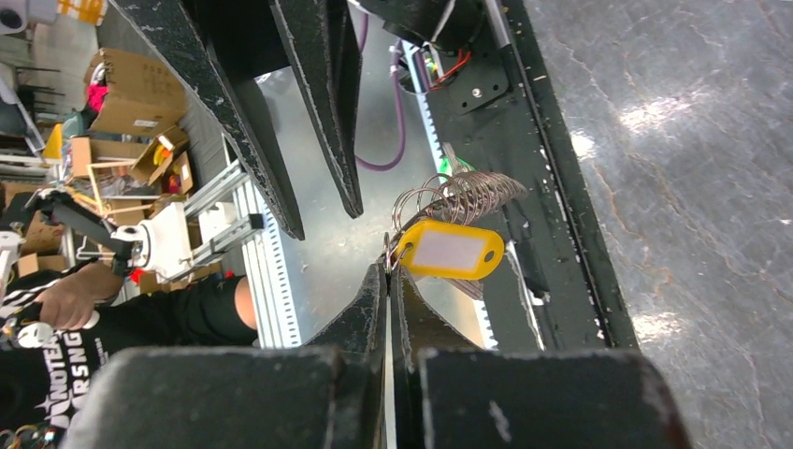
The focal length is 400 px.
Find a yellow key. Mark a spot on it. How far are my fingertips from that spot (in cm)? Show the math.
Where the fingertips would meet: pixel (389, 273), depth ~ 14.9 cm
Yellow key: pixel (453, 252), depth ~ 15.5 cm
Ahead = object depth - fingertip depth = 15.5 - 14.9 = 0.6 cm
Right of the fingertips ~ 2.4 cm
Down from the fingertips ~ -0.7 cm
Distance = sqrt(ahead**2 + right**2 + down**2) = sqrt(0.6**2 + 2.4**2 + (-0.7)**2) = 2.6 cm
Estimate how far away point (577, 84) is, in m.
0.392
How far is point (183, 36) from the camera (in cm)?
11.6
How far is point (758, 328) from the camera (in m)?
0.312
